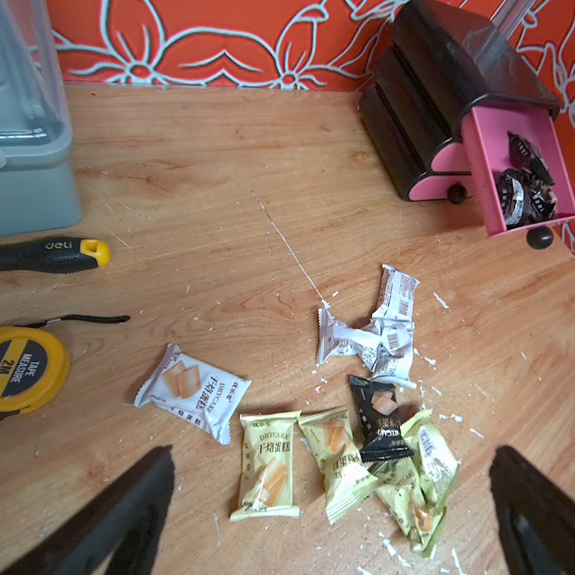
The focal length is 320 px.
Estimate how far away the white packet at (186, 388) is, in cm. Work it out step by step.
Real span ~ 7.5 cm
Edge pixels: (152, 374), (235, 410)
Apparent span = sqrt((235 - 152)**2 + (410 - 374)**2) = 90 px
Depth = focal length * real span / apparent span = 320 * 7.5 / 90 = 26.7 cm
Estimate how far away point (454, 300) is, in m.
0.457
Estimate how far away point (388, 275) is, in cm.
42.2
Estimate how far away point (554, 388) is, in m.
0.445
